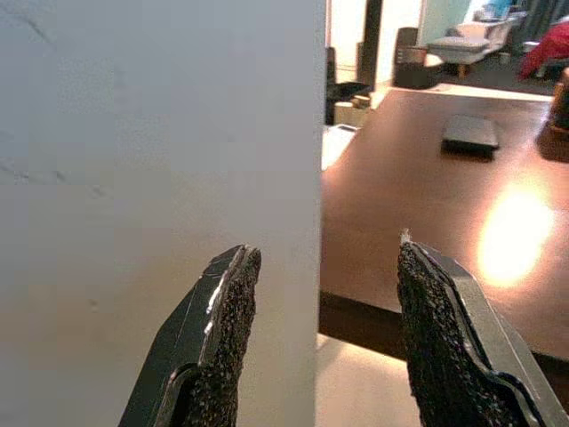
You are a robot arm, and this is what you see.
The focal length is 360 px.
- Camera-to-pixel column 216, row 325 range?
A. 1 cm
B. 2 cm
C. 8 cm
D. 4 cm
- C
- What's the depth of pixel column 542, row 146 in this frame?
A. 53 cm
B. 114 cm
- A
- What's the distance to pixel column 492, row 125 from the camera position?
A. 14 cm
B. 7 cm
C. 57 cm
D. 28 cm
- C
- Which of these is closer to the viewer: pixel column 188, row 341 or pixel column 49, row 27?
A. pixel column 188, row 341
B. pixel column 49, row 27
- A
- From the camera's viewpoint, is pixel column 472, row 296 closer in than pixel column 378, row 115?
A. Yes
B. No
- A
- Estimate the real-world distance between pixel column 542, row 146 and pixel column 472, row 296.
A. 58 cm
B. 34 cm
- A
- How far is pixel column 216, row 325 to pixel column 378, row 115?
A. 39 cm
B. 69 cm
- B
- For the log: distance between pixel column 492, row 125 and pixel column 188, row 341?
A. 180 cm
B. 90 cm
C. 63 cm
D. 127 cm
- C
